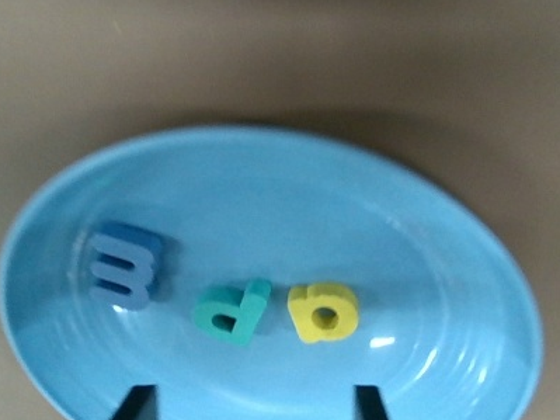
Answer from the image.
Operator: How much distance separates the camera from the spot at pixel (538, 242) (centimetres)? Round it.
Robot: About 19 centimetres.
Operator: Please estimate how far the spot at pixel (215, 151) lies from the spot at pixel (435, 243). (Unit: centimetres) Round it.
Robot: About 8 centimetres.
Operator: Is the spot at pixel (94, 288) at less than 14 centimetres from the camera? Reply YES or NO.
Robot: NO.
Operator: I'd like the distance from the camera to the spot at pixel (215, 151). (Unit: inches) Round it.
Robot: About 7 inches.
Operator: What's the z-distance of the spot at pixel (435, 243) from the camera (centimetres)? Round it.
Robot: About 18 centimetres.
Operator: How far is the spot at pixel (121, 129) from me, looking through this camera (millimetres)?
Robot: About 182 millimetres.
